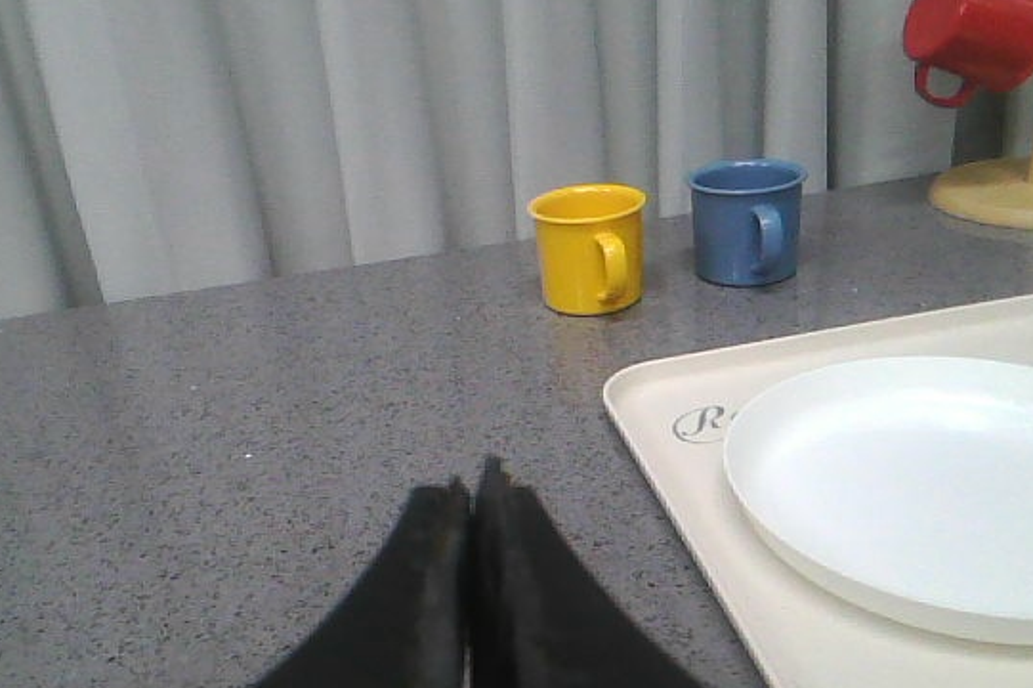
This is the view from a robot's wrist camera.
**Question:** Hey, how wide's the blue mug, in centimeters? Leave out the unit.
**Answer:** 6.7

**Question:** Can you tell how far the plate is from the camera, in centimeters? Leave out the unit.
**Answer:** 40.8

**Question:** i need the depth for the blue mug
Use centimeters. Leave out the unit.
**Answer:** 60.6

